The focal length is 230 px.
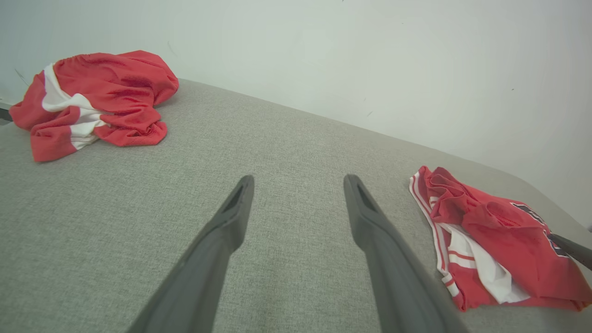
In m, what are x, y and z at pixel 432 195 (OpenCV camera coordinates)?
(0.176, 0.027, 0.286)

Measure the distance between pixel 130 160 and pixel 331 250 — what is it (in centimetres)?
22.8

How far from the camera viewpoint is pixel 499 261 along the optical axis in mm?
234

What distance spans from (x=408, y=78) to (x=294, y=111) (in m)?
0.38

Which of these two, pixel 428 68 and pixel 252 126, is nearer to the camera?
pixel 252 126

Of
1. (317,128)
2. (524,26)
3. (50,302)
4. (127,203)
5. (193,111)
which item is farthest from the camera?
(524,26)

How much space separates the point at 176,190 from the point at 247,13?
0.52 meters

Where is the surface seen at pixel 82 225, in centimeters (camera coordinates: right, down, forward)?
(-17.4, 4.1, 17.5)

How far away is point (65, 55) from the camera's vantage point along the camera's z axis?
1.876 ft

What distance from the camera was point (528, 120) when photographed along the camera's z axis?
0.68m

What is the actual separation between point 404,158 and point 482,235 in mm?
194

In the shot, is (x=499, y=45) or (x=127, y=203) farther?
(x=499, y=45)

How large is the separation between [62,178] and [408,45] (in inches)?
28.57

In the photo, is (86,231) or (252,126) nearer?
(86,231)

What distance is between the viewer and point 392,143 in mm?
469

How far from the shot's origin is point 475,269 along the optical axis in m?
0.23

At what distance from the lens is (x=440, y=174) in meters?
0.28

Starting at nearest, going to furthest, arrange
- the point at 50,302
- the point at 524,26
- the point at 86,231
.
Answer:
the point at 50,302 < the point at 86,231 < the point at 524,26

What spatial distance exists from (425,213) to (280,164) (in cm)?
20.1

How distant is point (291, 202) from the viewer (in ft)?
0.81

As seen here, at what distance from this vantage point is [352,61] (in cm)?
59.8

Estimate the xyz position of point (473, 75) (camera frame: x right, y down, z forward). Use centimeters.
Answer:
(50.4, -28.3, 61.3)

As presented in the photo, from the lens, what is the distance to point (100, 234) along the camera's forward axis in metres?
0.17
